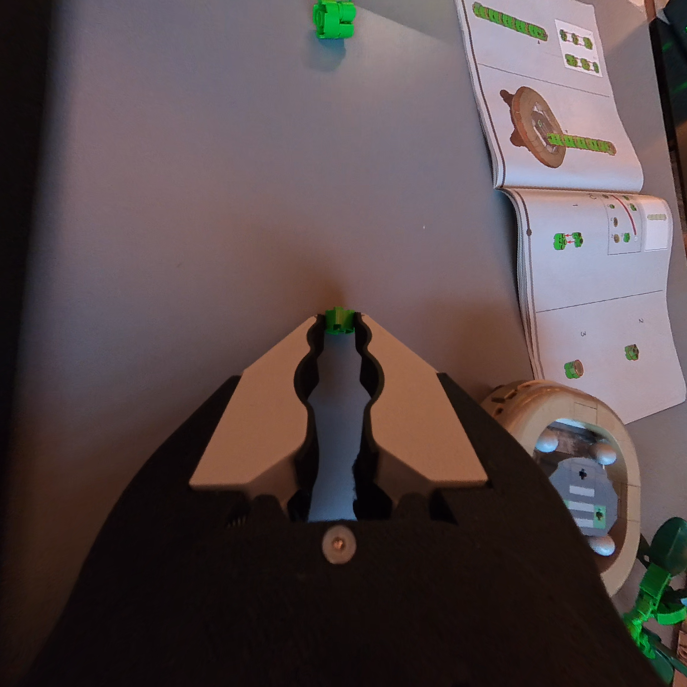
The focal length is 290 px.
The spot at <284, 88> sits 165 mm from the camera.
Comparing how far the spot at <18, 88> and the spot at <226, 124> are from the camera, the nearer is the spot at <18, 88>.
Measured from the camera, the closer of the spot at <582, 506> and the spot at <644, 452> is the spot at <582, 506>.
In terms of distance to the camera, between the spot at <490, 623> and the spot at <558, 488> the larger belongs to the spot at <558, 488>.
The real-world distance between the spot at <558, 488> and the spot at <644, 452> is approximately 183 mm.
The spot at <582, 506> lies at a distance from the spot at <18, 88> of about 292 mm.
